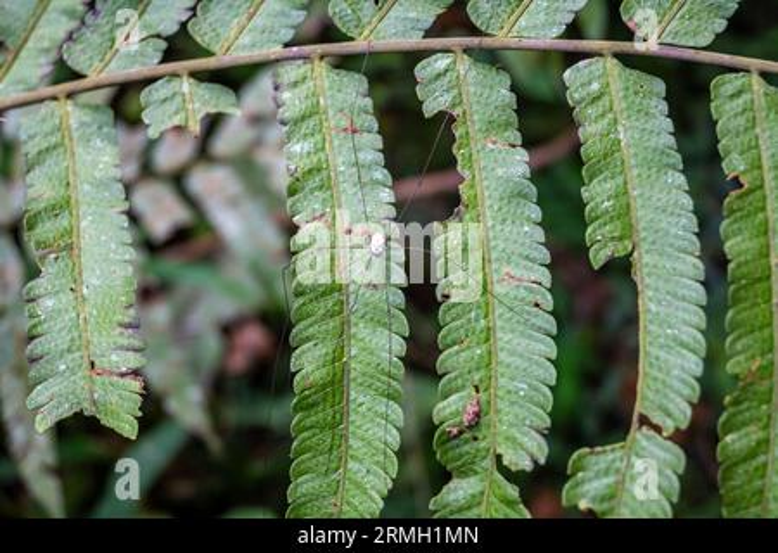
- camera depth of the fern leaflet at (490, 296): 25.5 cm.
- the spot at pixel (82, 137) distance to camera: 27.5 cm.
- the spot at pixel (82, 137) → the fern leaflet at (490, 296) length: 8.5 cm.
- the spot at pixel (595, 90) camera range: 25.8 cm.
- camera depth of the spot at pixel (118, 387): 25.9 cm.
